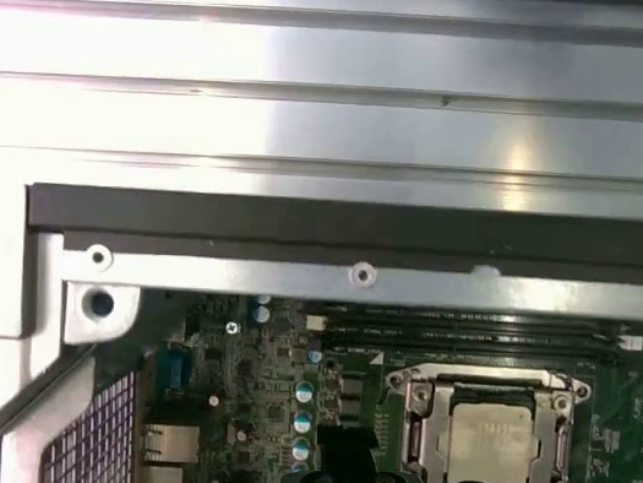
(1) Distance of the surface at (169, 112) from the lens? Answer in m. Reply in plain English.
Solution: Seen from the camera, the surface at (169, 112) lies at a depth of 0.257 m.
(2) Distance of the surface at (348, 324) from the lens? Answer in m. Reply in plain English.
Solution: Seen from the camera, the surface at (348, 324) lies at a depth of 0.238 m.
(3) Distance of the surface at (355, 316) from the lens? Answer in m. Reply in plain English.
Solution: Seen from the camera, the surface at (355, 316) lies at a depth of 0.237 m.
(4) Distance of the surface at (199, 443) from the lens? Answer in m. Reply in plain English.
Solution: Seen from the camera, the surface at (199, 443) lies at a depth of 0.215 m.
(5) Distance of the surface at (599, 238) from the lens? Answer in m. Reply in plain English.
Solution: Seen from the camera, the surface at (599, 238) lies at a depth of 0.091 m.
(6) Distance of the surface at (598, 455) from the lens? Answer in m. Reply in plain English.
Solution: Seen from the camera, the surface at (598, 455) lies at a depth of 0.242 m.
